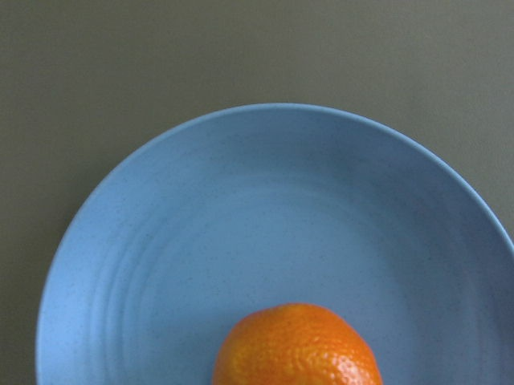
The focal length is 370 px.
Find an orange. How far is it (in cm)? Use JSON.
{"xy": [299, 344], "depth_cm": 14.0}
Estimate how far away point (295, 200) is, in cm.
19.5
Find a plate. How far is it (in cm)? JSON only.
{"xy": [254, 208], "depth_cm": 19.7}
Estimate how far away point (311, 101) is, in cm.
20.2
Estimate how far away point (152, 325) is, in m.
0.196
